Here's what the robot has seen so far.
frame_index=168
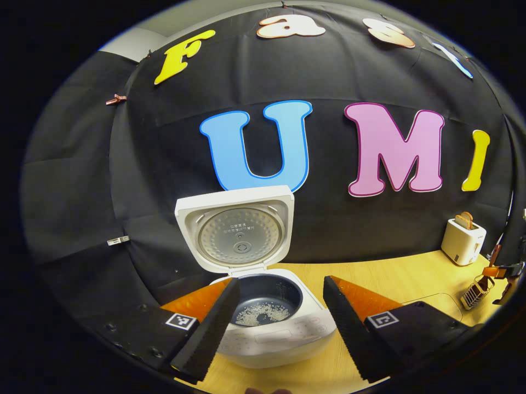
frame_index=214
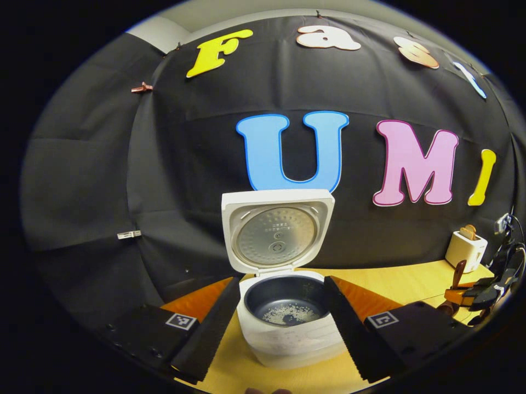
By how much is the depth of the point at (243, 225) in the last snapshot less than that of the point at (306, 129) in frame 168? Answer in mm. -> 76 millimetres
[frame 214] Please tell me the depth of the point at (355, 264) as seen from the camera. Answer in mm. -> 564 millimetres
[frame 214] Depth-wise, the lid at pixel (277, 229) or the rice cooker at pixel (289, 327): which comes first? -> the rice cooker
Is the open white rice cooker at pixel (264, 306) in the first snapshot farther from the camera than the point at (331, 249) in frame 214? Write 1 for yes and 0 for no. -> 0
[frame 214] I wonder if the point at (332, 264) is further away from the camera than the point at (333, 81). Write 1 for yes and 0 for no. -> 1
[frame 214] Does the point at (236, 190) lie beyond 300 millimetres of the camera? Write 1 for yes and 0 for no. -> 1
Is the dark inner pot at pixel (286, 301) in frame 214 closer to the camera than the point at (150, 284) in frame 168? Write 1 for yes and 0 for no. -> 1
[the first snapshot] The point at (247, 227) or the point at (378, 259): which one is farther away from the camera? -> the point at (378, 259)
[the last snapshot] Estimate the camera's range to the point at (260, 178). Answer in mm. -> 539 millimetres
